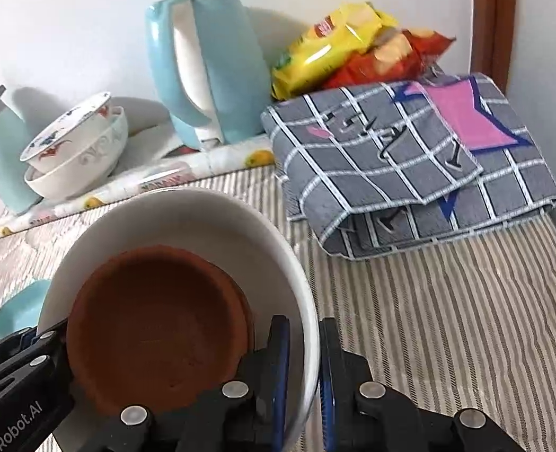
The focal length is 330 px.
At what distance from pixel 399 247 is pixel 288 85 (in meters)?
0.26

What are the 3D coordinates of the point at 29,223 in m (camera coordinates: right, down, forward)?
(-0.421, -0.010, 0.434)

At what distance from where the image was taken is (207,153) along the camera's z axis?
0.37 metres

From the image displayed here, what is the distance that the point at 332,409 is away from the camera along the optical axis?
71mm

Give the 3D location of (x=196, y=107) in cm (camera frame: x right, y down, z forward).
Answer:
(-8.8, -12.6, 32.6)

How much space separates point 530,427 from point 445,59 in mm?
550

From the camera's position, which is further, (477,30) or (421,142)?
(477,30)

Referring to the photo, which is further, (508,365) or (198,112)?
(198,112)

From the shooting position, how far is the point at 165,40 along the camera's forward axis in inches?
10.49

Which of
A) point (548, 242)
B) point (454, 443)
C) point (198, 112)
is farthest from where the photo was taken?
point (198, 112)

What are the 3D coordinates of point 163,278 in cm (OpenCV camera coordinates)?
(-4.6, 2.1, 12.3)

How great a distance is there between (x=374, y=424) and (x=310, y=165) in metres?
0.22

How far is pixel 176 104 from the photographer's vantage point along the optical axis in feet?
1.00

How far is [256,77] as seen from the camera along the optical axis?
1.231ft

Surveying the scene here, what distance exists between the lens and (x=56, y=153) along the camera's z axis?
372mm

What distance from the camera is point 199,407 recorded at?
69mm

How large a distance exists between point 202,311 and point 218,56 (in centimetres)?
31.2

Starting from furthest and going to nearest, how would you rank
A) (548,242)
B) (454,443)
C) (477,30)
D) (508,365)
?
(477,30) → (548,242) → (508,365) → (454,443)

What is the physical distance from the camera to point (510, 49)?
0.37 metres

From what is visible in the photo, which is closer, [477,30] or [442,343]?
[442,343]

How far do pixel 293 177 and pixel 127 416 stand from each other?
0.24 m

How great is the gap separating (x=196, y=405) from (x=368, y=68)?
1.186 ft

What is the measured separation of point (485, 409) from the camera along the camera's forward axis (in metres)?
0.17
